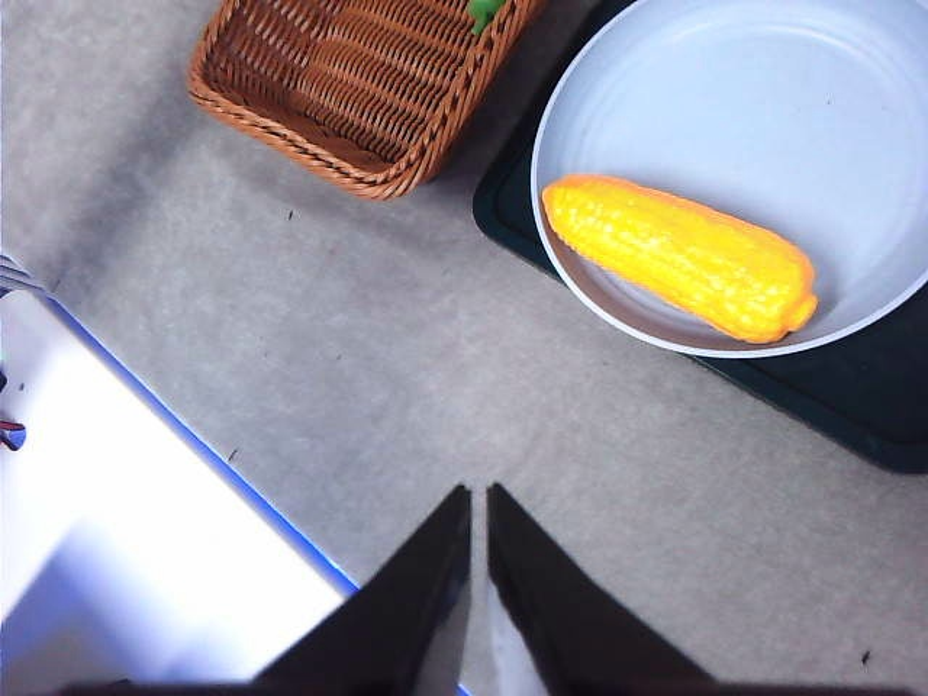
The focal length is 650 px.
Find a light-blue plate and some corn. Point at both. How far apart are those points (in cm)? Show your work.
Light-blue plate: at (727, 86), depth ≈ 34.1 cm
Corn: at (679, 258), depth ≈ 29.2 cm
Difference in the image plane ≈ 10.4 cm
Depth difference = 34.1 − 29.2 = 4.9 cm
Total distance = √(difference in the image plane² + depth difference²) = √(10.4² + 4.9²) = 11.5 cm
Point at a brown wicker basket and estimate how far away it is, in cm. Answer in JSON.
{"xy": [364, 74], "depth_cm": 42.3}
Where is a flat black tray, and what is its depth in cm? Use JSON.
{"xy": [857, 392], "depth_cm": 29.1}
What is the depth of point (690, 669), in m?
0.067
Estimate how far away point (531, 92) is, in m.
0.390
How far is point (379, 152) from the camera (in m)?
0.403
